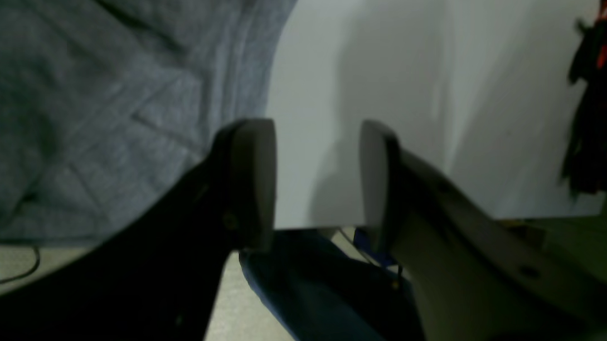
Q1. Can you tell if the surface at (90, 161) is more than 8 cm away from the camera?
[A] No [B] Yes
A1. B

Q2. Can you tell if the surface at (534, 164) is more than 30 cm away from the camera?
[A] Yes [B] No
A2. A

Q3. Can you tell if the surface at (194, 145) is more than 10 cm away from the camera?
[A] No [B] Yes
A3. B

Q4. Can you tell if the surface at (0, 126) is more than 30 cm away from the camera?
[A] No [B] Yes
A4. A

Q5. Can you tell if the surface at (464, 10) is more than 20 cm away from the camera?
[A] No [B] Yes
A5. B

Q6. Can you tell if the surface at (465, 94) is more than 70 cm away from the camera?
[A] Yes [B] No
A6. B

